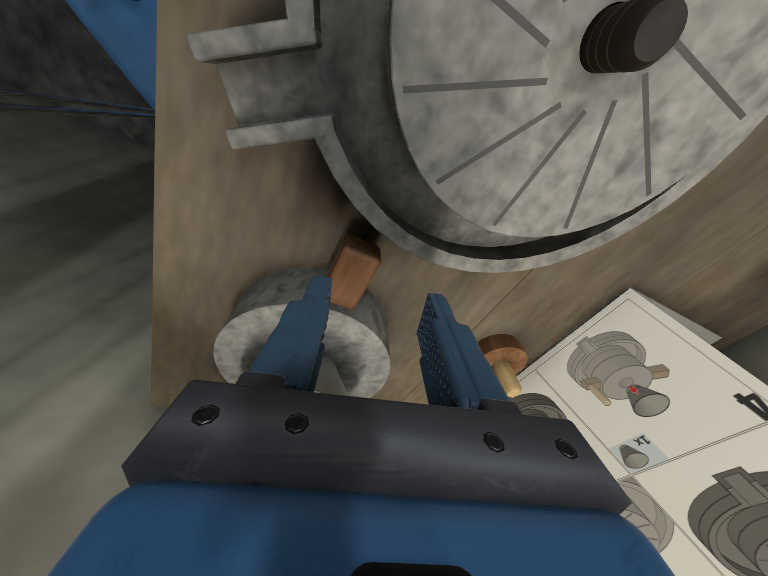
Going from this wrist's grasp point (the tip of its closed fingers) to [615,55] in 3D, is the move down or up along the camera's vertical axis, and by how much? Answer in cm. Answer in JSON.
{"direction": "up", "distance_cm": 9.1}

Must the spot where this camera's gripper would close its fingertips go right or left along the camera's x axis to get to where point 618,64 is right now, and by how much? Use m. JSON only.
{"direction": "right", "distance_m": 0.086}

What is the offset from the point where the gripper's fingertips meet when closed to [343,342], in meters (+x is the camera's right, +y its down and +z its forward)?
(-0.033, 0.039, 0.095)

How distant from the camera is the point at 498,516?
47mm

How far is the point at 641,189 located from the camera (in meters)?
0.142

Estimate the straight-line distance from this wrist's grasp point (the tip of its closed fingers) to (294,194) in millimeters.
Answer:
129

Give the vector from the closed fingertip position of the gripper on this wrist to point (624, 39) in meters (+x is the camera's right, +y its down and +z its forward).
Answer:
(0.083, -0.093, -0.064)

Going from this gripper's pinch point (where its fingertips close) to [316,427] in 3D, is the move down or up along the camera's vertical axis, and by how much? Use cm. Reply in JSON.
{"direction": "down", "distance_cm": 1.8}

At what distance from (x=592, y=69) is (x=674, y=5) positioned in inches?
0.99

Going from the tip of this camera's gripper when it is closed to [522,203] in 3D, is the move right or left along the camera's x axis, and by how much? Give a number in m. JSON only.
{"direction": "right", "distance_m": 0.078}

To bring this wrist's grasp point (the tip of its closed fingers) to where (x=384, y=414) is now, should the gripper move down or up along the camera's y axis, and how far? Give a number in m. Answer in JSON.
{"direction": "down", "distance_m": 0.018}

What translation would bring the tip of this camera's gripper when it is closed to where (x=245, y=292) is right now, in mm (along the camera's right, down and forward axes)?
(-132, -6, 113)

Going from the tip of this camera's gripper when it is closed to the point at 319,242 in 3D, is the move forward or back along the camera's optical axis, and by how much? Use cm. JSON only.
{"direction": "forward", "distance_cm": 9.4}

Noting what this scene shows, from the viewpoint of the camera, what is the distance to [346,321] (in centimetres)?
23.2

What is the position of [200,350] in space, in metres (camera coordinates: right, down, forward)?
(-0.223, 0.076, 0.328)

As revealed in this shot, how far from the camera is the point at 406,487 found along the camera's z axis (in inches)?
1.92

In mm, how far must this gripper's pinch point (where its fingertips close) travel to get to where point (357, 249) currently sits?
67

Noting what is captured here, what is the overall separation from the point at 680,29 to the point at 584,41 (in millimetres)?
28

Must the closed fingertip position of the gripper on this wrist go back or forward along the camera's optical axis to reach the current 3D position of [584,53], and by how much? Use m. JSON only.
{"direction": "back", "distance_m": 0.047}

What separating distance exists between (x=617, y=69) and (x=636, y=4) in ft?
0.054
